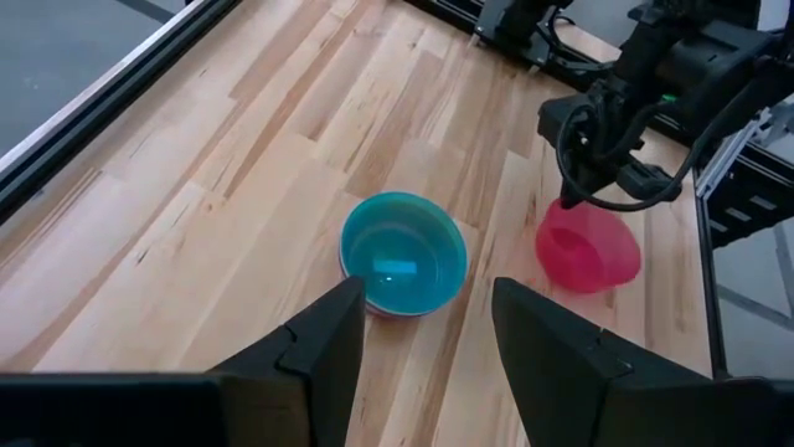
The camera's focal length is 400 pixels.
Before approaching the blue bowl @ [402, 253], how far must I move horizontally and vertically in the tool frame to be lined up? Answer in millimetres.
Left 8 millimetres and down 112 millimetres.

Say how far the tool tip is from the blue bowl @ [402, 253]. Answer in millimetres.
About 307 millimetres.

